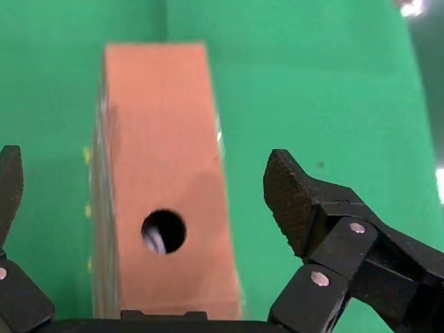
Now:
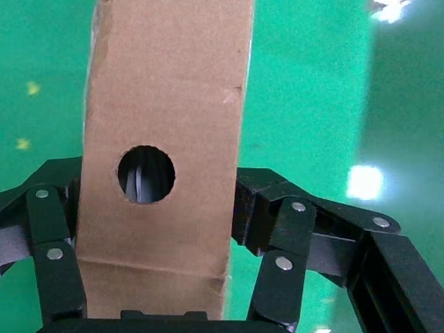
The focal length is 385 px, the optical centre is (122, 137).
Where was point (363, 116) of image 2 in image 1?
[427, 110]
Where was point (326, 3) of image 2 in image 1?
[351, 10]
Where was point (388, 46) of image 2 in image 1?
[427, 37]
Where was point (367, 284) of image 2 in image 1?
on the gripper
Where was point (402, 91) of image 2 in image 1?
out of view
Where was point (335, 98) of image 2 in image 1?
[390, 98]
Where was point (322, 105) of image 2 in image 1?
[378, 108]
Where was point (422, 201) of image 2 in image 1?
out of view
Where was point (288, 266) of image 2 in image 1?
on the gripper
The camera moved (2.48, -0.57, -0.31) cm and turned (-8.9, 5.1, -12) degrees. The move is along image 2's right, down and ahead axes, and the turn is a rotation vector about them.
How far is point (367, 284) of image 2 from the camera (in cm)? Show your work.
Match in image 1: it moves with the camera, so can't triangulate
Estimated depth ≈ 9.7 cm
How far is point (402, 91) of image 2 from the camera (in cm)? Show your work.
Match in image 1: out of view, so can't triangulate
Estimated depth ≈ 52.1 cm
